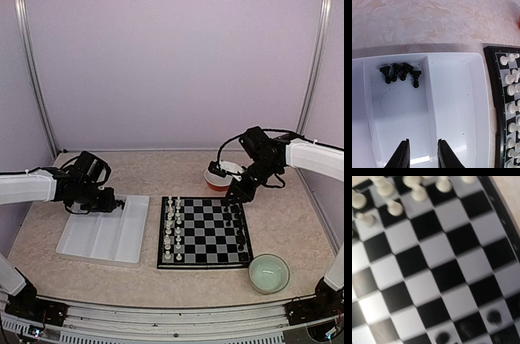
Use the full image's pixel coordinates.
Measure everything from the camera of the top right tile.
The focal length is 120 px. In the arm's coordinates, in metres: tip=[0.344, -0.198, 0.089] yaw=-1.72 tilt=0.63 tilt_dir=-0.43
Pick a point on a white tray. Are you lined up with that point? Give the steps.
White tray: pixel (456, 105)
Going straight down, the gripper lands at: (412, 127)
Gap right in the image ≈ 0.069 m
Gap up in the image ≈ 0.031 m
Image right, in the arm's axes = (cos(yaw), sin(yaw)) = (cos(-1.72), sin(-1.72)) = (-0.149, -0.989)
Image up, in the arm's axes = (-sin(yaw), cos(yaw)) = (0.989, -0.149)
Move = gap right × image right + gap up × image up = 0.069 × (-0.149, -0.989) + 0.031 × (0.989, -0.149) = (0.020, -0.073) m
Target = tip + move = (0.344, -0.198) + (0.020, -0.073) = (0.364, -0.271) m
Length of the move = √(0.020² + (-0.073)²) = 0.076 m
Lined up (within 0.02 m)? 0.076 ≥ 0.02, so no
